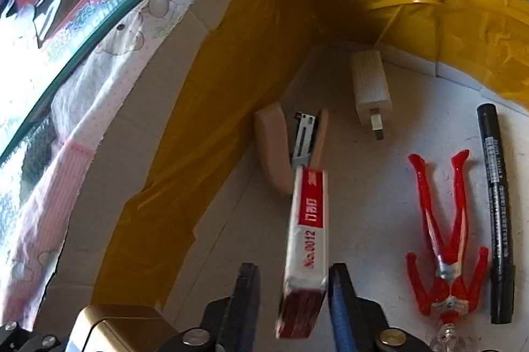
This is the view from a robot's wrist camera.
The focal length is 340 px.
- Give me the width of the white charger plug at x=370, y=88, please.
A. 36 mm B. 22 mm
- B.
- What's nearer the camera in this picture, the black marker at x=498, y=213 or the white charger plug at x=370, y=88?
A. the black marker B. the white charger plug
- A.
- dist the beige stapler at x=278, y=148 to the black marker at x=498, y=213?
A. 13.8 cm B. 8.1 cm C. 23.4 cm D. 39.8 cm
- A.
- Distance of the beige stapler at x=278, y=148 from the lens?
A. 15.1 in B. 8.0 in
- B.
